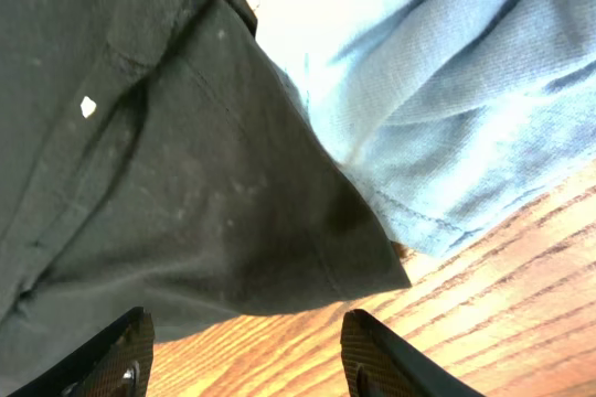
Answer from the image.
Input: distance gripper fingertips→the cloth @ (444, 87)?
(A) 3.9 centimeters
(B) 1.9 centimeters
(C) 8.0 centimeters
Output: C
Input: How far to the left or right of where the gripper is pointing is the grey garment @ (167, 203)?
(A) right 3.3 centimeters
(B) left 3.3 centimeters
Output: B
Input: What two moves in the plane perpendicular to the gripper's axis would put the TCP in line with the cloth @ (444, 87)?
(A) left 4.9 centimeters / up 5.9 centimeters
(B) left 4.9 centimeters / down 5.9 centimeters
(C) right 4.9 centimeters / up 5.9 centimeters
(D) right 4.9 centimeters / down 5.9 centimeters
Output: C
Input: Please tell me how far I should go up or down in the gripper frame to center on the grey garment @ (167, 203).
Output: up 0.7 centimeters
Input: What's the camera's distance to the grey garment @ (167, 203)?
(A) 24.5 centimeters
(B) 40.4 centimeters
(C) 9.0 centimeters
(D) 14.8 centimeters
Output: D
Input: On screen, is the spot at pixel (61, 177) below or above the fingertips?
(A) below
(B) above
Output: B
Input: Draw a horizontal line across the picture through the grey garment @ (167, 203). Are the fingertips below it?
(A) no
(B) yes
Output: B
